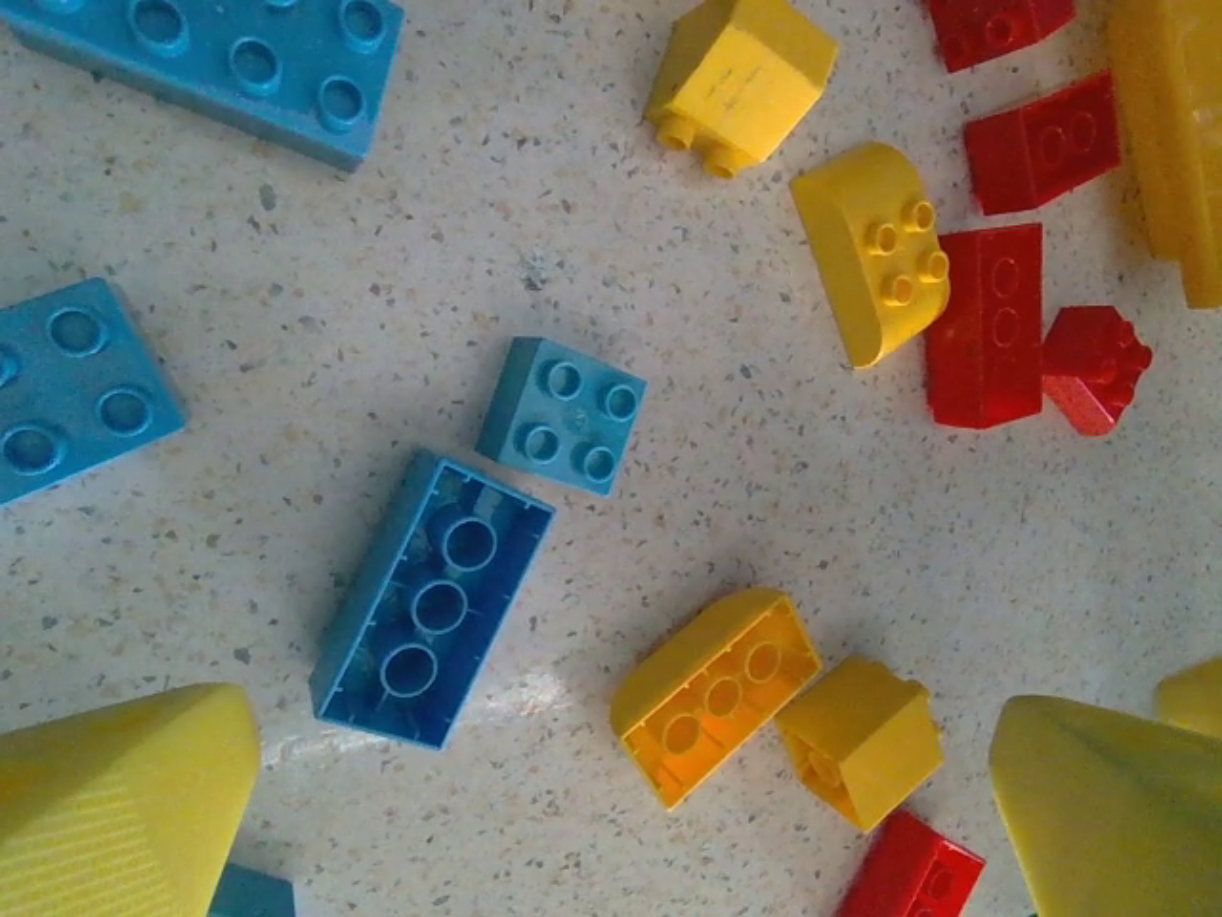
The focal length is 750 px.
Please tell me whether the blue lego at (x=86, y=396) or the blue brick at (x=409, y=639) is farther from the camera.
the blue brick
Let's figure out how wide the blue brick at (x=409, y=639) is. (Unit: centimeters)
3.5 centimeters
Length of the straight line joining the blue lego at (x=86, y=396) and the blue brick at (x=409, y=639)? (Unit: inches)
3.2 inches
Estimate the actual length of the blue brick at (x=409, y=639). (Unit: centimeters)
6.3 centimeters
